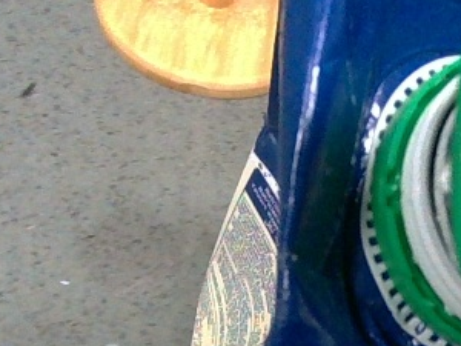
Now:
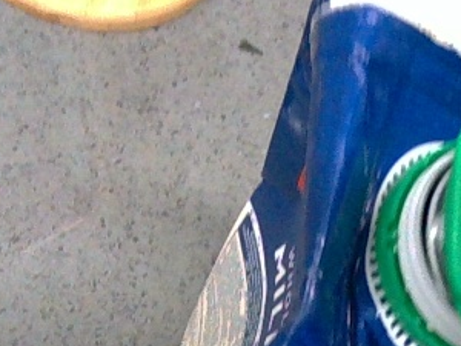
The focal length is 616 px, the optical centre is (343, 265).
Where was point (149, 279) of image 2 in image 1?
hidden
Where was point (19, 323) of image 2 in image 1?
out of view
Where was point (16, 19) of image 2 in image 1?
[152, 90]
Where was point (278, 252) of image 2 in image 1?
out of view
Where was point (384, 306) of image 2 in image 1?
moved
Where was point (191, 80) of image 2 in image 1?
hidden
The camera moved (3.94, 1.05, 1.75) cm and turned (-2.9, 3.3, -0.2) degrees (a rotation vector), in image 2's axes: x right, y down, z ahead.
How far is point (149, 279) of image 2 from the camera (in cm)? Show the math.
Same point in image 1: hidden, so can't triangulate
Depth by eye ≈ 26.3 cm
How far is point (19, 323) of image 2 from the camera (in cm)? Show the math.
Same point in image 1: out of view, so can't triangulate
Depth by eye ≈ 23.8 cm
